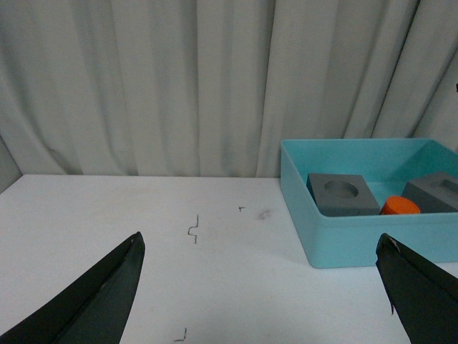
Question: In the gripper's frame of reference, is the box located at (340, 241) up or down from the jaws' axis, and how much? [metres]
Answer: 0.192 m down in the wrist view.

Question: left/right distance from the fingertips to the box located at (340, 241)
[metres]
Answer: 0.139 m right, roughly.

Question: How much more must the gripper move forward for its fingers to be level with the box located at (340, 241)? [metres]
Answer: Still 0.202 m.

